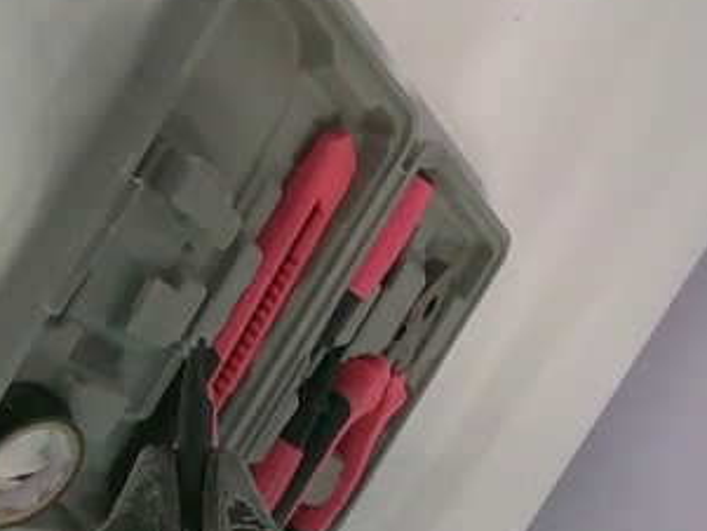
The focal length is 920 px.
What's the distance from my viewpoint to the point at (344, 38)?

30.5 cm.

ok so the point at (687, 179) and the point at (398, 111), which one is further away from the camera in this shot

The point at (687, 179).

Give me the range from the camera to the point at (687, 417).

83.4 cm.

Give me the direct distance from the point at (290, 334) to the point at (687, 417).

58.6 cm.

the point at (177, 278) or the point at (290, 334) nearer to camera

The point at (177, 278).

Depth of the point at (92, 184) from the viewer?

25.4 cm.

